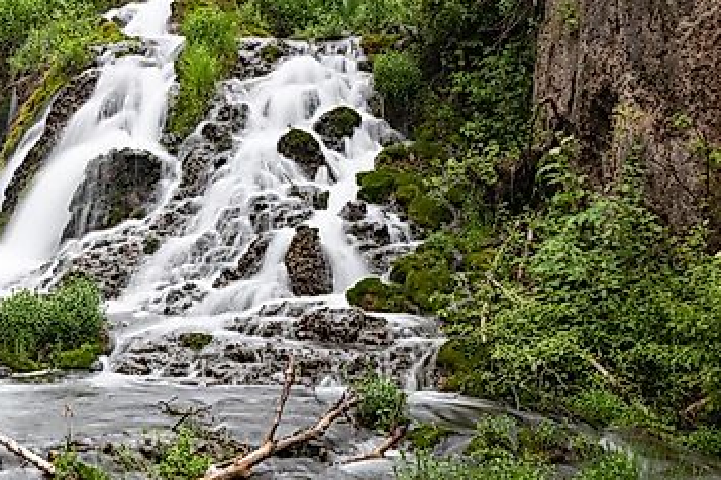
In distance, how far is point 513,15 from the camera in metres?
15.2

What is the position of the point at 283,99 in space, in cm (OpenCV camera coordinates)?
(-120, -216, 1651)

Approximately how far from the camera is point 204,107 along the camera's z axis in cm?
1616

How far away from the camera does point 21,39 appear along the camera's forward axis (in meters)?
19.1

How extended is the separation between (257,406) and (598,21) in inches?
239

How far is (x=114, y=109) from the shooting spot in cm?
1663

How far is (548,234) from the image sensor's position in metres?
11.9

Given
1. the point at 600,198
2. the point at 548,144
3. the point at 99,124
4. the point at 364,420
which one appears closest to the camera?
the point at 364,420

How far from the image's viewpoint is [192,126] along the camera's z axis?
16.0m

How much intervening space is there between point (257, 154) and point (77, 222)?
2.73m

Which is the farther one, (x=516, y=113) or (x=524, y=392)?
(x=516, y=113)

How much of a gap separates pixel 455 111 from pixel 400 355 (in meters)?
5.59

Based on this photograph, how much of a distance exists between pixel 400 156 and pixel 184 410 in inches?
272

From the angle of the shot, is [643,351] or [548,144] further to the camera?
[548,144]

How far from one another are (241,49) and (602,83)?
741 centimetres

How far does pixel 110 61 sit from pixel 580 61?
8.16 meters

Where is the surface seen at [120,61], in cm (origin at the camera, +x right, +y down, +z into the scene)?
(-394, -292, 1735)

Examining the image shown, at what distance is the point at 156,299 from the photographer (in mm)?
13001

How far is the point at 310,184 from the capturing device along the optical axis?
15.0m

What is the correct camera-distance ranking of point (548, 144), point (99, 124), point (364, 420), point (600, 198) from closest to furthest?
point (364, 420) → point (600, 198) → point (548, 144) → point (99, 124)

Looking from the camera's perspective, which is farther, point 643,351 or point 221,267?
point 221,267

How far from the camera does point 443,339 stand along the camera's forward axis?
11353 mm

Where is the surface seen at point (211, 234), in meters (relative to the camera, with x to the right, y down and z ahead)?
(-1.98, -0.07, 14.09)
